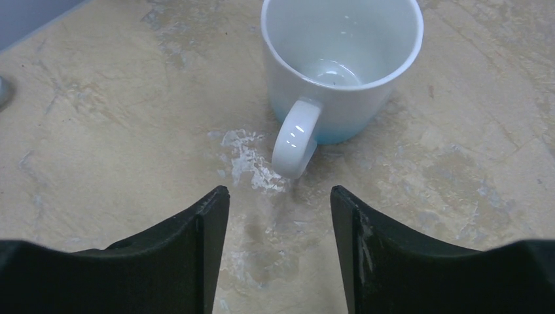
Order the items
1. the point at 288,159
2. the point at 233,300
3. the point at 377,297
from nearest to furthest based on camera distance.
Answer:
the point at 377,297, the point at 288,159, the point at 233,300

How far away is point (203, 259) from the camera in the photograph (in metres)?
0.099

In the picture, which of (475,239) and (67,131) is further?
(67,131)

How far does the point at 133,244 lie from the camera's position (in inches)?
2.91

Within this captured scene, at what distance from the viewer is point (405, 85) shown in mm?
238

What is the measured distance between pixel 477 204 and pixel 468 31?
0.159m

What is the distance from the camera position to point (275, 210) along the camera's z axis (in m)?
0.206

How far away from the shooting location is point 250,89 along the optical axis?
237 mm

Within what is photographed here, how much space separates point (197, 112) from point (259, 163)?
6.7cm

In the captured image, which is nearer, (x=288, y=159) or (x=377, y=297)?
(x=377, y=297)

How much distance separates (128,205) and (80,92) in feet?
0.362

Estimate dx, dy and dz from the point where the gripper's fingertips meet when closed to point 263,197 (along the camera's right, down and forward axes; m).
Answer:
(-0.013, 0.011, 0.060)

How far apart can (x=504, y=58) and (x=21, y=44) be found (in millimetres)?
427

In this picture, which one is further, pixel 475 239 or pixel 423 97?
pixel 423 97

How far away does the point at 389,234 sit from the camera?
0.082 metres

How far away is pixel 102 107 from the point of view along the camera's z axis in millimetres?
231

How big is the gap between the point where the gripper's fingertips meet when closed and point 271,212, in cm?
6.0

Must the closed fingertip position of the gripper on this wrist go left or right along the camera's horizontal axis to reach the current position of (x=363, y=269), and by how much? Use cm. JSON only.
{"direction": "right", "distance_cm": 2.7}

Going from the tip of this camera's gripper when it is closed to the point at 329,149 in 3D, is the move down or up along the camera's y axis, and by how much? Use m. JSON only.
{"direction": "up", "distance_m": 0.025}

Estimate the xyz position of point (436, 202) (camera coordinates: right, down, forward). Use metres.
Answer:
(0.114, 0.030, 0.208)

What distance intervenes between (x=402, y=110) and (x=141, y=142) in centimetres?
21.1

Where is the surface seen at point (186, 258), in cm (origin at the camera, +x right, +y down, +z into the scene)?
(-2.8, 2.8, 8.3)

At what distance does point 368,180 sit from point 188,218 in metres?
0.151

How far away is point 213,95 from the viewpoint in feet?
0.771

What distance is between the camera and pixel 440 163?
0.217 metres

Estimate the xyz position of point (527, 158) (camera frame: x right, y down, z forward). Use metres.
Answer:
(0.191, -0.003, 0.218)

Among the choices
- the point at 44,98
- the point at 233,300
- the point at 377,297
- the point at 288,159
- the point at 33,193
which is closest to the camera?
the point at 377,297
